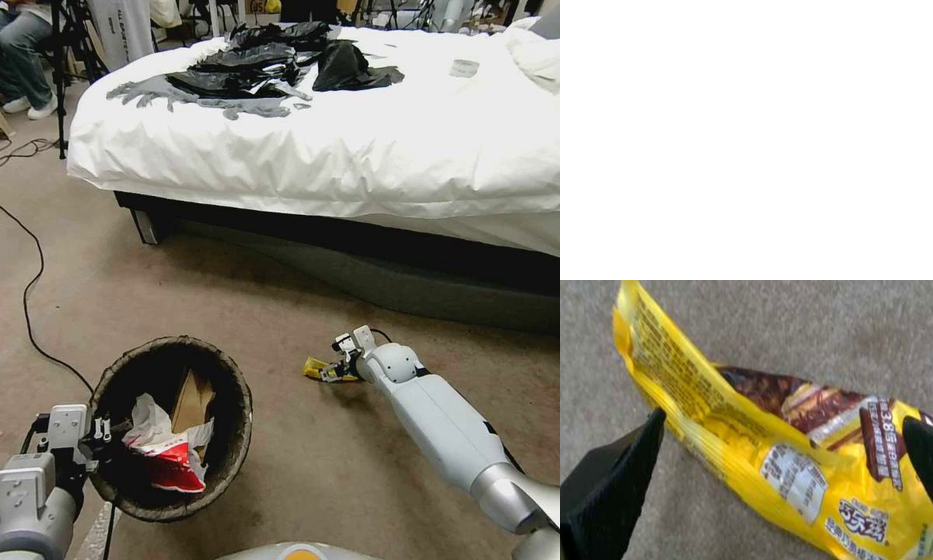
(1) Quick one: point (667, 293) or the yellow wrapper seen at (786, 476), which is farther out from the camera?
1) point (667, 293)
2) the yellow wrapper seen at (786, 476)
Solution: 1) point (667, 293)
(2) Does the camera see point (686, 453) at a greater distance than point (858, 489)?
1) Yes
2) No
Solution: 1) Yes
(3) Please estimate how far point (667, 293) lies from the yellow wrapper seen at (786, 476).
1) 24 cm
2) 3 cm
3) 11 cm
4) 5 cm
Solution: 3) 11 cm
